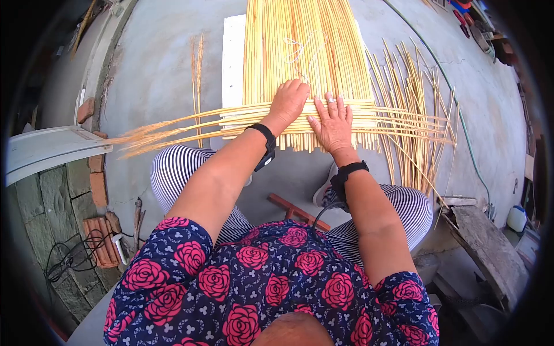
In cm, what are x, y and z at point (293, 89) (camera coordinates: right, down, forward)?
(3.8, -21.0, 37.4)

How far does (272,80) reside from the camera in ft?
1.379

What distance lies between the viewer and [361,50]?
0.391 m

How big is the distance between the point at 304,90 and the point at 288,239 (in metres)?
0.321

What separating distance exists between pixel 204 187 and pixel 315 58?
0.439 m

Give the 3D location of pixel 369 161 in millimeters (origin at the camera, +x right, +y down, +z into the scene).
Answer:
(433, -84, 744)

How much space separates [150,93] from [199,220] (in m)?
0.834

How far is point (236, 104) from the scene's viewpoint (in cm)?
43.8

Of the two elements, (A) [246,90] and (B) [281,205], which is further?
(B) [281,205]

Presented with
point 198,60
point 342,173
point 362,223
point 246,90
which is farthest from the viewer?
point 198,60

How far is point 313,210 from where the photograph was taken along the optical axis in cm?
75.9

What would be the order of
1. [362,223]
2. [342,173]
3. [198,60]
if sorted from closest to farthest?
[362,223], [342,173], [198,60]

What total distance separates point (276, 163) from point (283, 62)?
0.412 meters

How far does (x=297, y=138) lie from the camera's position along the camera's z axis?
454mm

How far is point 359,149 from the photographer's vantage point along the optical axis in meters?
0.747

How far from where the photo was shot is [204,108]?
0.660 metres

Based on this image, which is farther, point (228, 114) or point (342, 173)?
point (228, 114)

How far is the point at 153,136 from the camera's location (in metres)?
0.435

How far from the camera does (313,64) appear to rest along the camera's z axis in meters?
0.405

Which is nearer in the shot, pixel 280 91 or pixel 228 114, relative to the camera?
pixel 280 91

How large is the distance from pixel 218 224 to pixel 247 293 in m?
0.115

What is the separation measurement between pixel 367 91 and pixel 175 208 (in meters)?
0.547

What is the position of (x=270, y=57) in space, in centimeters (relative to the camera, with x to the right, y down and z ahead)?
(-1.8, -33.6, 40.3)
